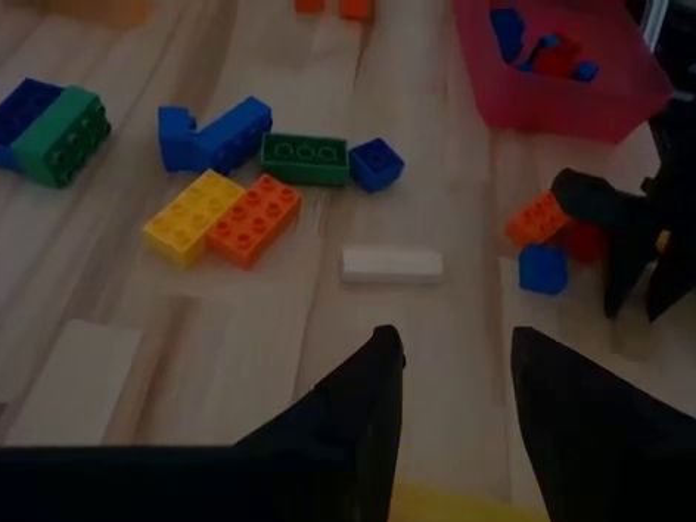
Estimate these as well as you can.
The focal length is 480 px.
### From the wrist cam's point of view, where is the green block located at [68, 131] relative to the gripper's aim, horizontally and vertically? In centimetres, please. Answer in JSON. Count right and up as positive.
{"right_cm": -23.7, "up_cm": 3.5}

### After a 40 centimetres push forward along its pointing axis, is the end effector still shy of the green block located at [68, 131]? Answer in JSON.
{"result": false}

